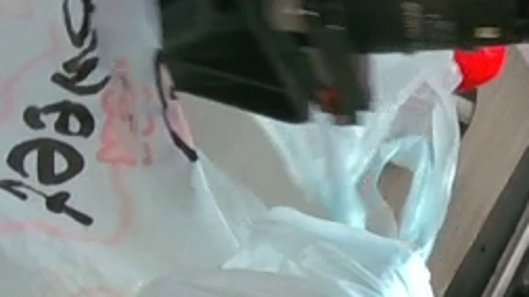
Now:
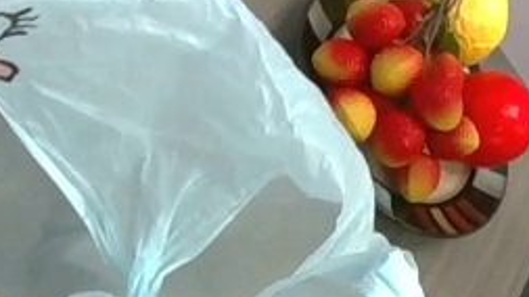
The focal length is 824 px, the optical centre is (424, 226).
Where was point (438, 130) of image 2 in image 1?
hidden
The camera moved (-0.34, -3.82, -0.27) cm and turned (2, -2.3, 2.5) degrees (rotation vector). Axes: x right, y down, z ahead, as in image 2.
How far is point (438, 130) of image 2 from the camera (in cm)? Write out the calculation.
Same point in image 1: hidden, so can't triangulate
Estimated depth ≈ 58.2 cm
